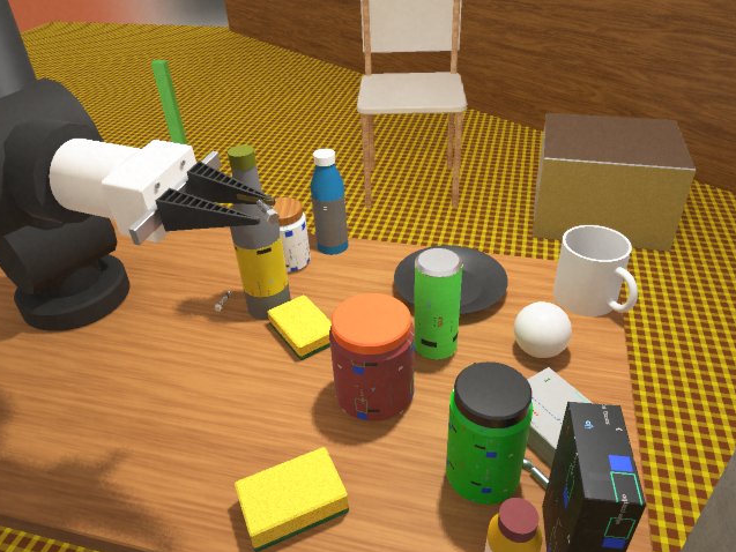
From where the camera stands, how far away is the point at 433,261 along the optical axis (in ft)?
2.10

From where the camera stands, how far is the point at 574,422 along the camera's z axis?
1.445ft

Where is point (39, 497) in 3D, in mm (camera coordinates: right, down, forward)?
(-325, 219, 580)

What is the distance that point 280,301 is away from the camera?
770 mm

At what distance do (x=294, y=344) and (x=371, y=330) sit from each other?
163mm

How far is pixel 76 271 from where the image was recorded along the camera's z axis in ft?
2.53

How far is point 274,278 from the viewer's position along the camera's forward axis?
745 millimetres

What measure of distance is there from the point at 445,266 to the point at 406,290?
6.50 inches

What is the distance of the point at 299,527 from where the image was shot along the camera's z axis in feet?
1.74

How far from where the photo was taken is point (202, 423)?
25.39 inches

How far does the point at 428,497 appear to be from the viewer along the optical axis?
56.1 centimetres

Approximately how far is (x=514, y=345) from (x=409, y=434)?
0.19 meters

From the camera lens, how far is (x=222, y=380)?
695mm

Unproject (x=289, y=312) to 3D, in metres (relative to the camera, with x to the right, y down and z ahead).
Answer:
(-0.102, 0.047, 0.752)

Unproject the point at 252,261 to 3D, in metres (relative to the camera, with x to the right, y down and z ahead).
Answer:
(-0.143, -0.018, 0.721)

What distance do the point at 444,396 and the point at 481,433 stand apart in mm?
173

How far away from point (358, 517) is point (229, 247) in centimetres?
51.0

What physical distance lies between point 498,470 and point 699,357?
1.55 m
